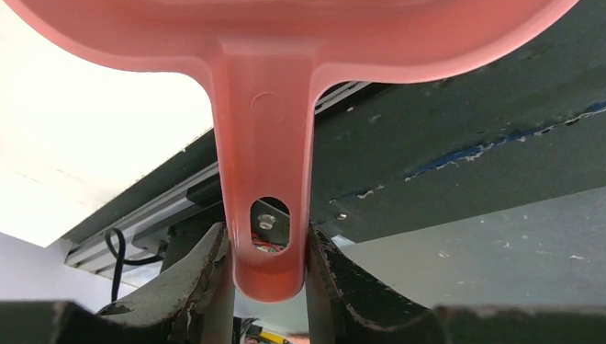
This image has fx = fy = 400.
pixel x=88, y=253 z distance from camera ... 0.475 m
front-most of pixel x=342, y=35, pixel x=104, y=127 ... pixel x=342, y=35
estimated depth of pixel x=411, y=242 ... 0.316 m
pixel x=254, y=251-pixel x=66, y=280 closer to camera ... pixel x=254, y=251
